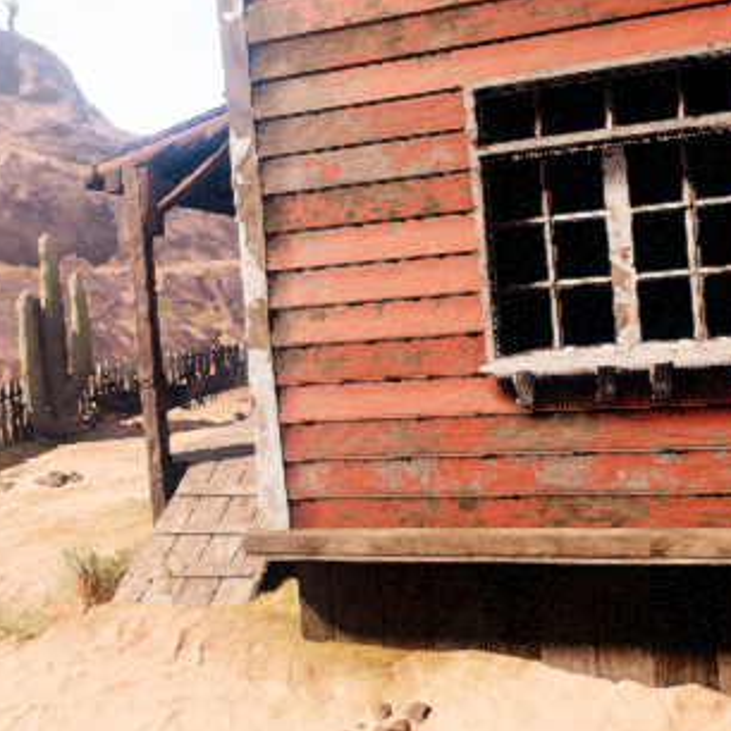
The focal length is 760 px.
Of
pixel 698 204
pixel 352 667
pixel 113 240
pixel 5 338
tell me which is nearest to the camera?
pixel 698 204

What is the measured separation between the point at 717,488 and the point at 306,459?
6.88 feet

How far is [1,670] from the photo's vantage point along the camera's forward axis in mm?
4534

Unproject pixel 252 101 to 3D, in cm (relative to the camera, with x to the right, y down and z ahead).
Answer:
(-64, -149, 416)

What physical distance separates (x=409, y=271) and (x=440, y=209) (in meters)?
0.37

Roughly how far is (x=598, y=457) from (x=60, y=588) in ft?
12.3

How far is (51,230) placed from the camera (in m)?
27.9

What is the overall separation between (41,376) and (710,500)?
1091 cm

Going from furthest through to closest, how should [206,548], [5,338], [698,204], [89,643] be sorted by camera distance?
[5,338], [206,548], [89,643], [698,204]

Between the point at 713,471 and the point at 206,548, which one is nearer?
the point at 713,471

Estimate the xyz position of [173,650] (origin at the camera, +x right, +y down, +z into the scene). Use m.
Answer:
(-1.12, 1.63, 4.57)

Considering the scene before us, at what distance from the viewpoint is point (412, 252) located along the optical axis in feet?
13.3

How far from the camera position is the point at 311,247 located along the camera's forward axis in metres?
4.20

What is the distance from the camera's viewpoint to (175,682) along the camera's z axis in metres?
4.27

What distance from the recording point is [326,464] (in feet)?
14.2

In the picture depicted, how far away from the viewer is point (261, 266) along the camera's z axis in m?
4.25

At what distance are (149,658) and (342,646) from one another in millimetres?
1116

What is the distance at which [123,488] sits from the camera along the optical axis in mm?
8927

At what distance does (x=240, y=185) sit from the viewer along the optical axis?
166 inches

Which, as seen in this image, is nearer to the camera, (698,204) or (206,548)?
(698,204)

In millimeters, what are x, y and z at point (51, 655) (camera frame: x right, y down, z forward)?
(-1864, 1693, 4635)

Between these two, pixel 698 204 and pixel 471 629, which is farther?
pixel 471 629

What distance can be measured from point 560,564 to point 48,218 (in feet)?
91.9
